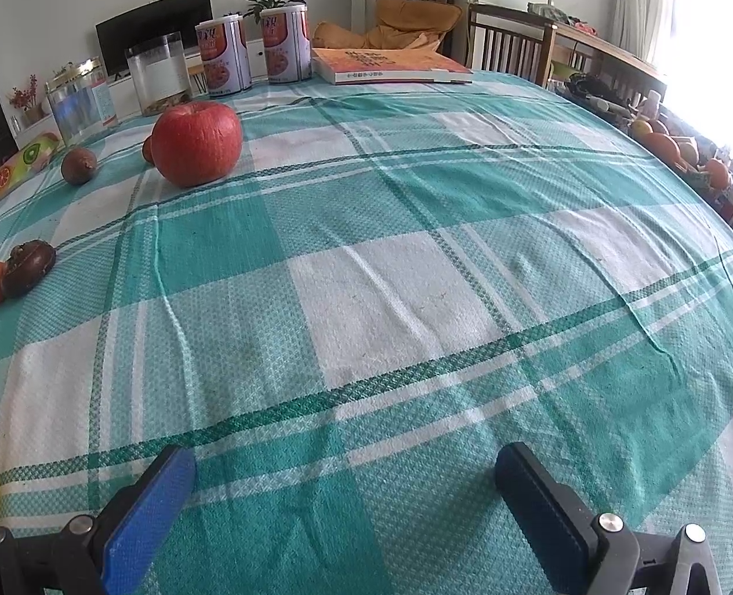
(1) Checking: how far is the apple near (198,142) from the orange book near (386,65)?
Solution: I'd say 13.3 inches.
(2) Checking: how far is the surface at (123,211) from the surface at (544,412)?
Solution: I'd say 11.2 inches.
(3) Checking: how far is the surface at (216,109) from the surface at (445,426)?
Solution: I'd say 9.2 inches.
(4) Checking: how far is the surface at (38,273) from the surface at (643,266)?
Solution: I'd say 15.7 inches.
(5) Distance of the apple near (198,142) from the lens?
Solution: I'd estimate 7.8 inches.
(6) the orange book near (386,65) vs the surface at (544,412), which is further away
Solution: That's the orange book near (386,65).
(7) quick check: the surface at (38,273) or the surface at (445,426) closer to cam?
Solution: It looks like the surface at (445,426) is nearer.
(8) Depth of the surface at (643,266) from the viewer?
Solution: Looks like 7.3 inches.
